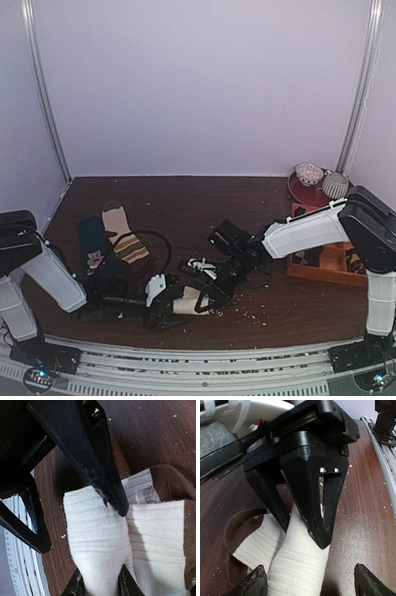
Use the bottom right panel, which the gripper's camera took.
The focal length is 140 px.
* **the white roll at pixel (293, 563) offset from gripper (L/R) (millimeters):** 12 left
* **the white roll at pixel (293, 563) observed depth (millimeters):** 90
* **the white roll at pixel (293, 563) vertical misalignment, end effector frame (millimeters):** 10 up
